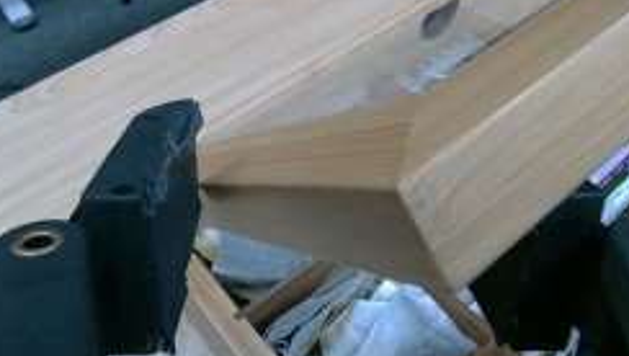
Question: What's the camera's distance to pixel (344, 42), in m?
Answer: 0.433 m.

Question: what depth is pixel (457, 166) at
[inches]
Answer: 2.6 in.

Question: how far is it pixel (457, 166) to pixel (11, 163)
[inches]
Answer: 14.6 in.

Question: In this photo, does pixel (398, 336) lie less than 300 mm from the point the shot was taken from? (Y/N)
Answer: Y.

